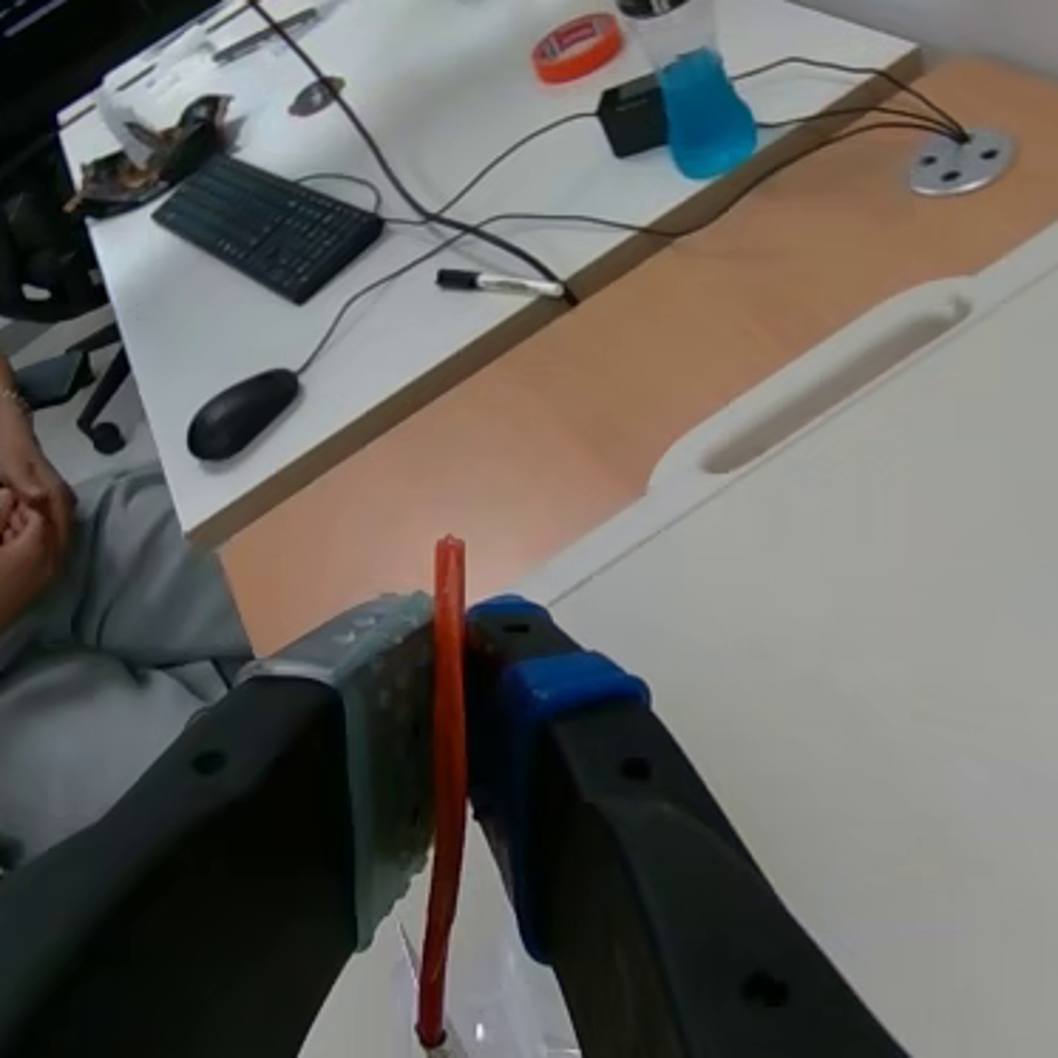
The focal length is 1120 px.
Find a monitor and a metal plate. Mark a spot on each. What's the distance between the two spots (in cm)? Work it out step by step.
Monitor: at (9, 26), depth: about 105.7 cm
Metal plate: at (948, 168), depth: about 76.5 cm
Gap in the image plane: about 84.2 cm
Depth gap = 105.7 - 76.5 = 29.2 cm
Total distance = sqrt(gap in the image plane^2 + depth gap^2) = sqrt(84.2^2 + 29.2^2) = 89.1 cm
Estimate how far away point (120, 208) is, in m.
1.35
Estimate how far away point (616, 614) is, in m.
0.34
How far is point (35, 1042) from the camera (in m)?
0.06
